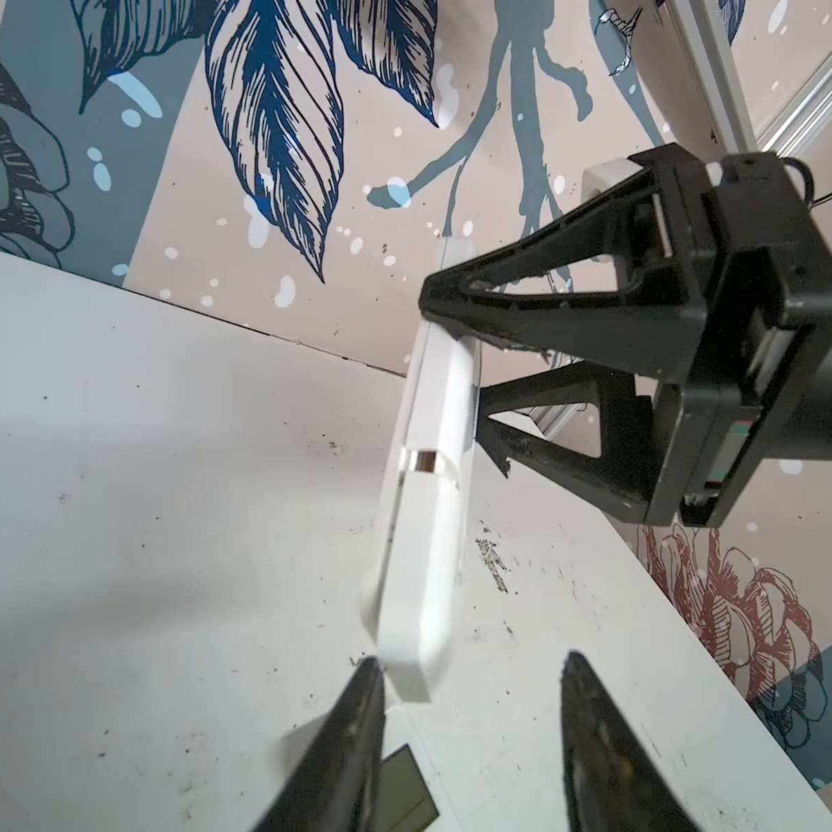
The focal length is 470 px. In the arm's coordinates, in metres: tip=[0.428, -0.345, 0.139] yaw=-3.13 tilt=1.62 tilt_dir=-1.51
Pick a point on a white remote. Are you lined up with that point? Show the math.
White remote: at (427, 562)
Spot straight below the gripper: (445, 698)
Error right in the image: about -0.017 m
Error up in the image: about 0.012 m
Image right, in the arm's axes = (cos(yaw), sin(yaw)) = (cos(-3.13), sin(-3.13)) = (-1.000, -0.012)
Image up, in the arm's axes = (-sin(yaw), cos(yaw)) = (0.012, -1.000)
Move = error right * image right + error up * image up = -0.017 * (-1.000, -0.012) + 0.012 * (0.012, -1.000) = (0.017, -0.012) m
Goal = tip + move = (0.428, -0.345) + (0.017, -0.012) = (0.445, -0.357) m
Distance to move = sqrt(0.017^2 + (-0.012)^2) = 0.021 m
Lined up (within 0.02 m)? 0.021 >= 0.02, so no
